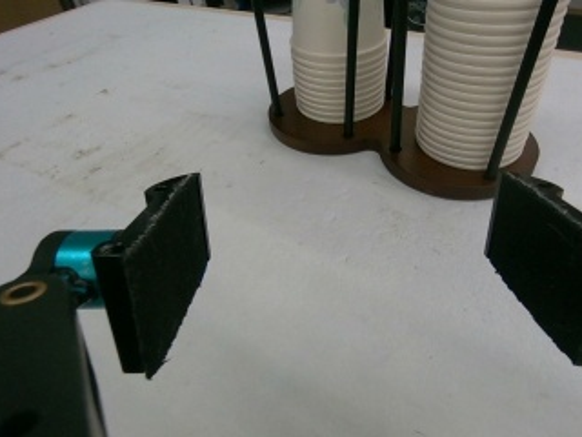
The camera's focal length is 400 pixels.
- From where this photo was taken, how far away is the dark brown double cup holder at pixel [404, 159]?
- Around 26.1 cm
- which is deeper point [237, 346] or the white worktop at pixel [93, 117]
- The white worktop at pixel [93, 117]
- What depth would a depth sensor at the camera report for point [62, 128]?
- Around 36.3 cm
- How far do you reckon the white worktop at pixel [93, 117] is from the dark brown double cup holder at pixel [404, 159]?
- Around 28.3 cm
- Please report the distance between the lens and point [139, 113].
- Around 36.9 cm
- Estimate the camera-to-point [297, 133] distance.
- Around 29.7 cm
